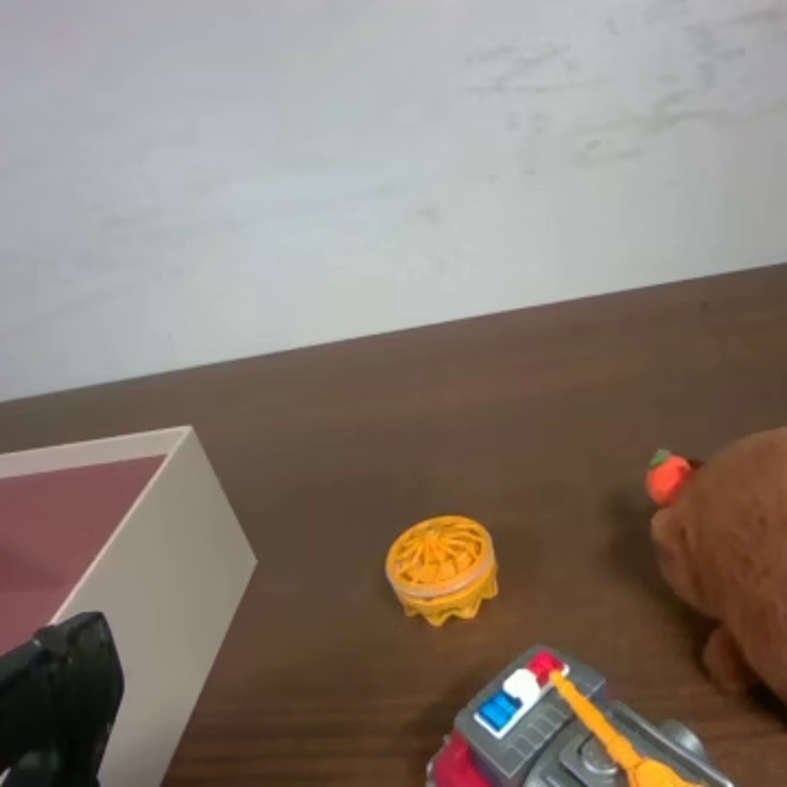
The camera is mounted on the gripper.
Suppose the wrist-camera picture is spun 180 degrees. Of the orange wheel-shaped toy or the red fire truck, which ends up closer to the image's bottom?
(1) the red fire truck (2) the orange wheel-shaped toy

2

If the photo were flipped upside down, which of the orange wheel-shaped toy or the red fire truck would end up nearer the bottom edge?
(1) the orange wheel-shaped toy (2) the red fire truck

1

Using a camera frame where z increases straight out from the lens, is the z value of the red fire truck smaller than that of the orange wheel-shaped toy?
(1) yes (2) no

1

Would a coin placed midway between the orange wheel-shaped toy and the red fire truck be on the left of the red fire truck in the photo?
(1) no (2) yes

2

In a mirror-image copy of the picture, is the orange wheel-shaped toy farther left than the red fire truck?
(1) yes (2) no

2

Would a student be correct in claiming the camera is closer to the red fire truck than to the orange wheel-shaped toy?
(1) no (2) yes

2

